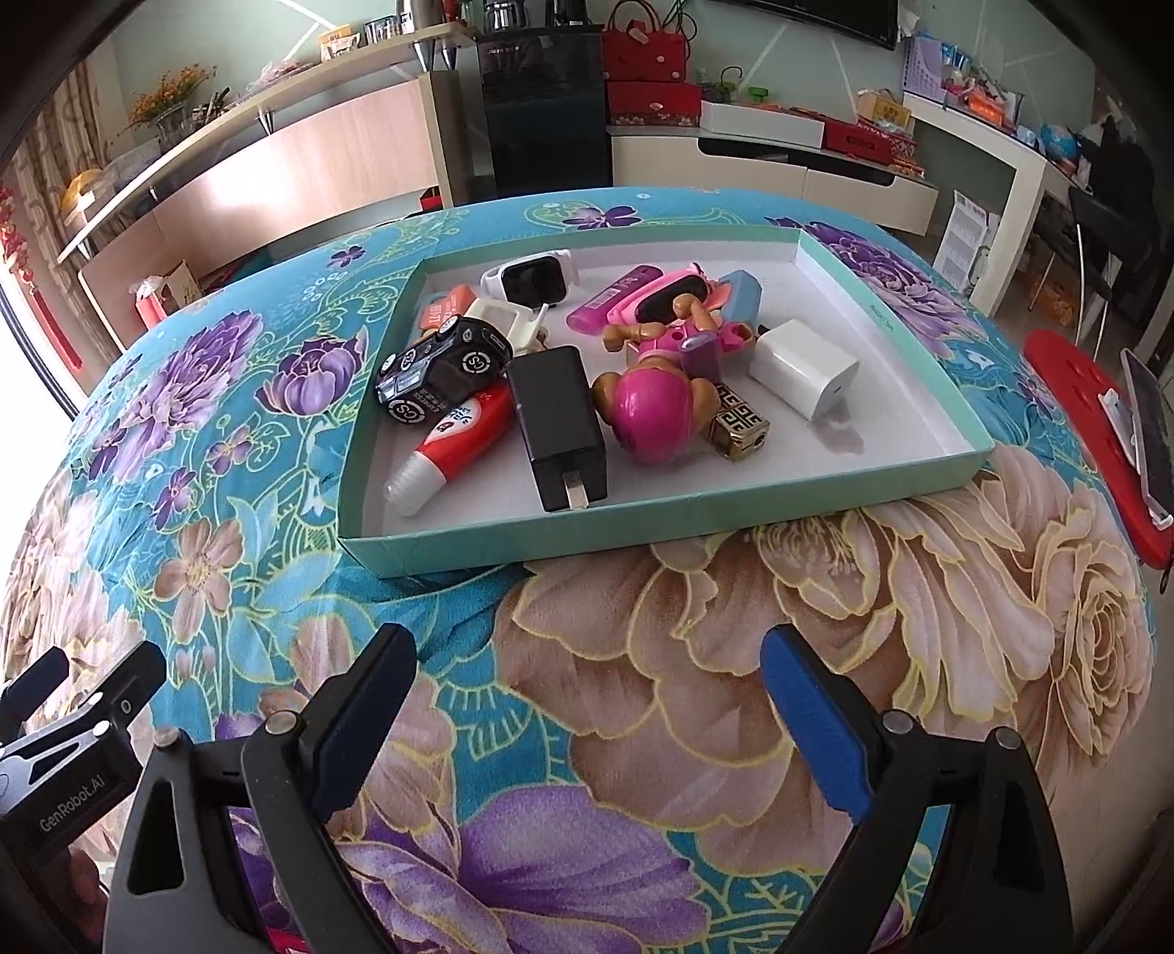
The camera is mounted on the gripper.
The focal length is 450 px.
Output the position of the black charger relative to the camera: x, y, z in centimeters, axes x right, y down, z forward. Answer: [-0.9, -2.8, 15.5]
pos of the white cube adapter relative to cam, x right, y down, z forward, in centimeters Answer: [10.1, -6.3, 18.2]
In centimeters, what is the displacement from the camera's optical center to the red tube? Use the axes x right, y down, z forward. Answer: [-5.3, -2.4, 18.0]
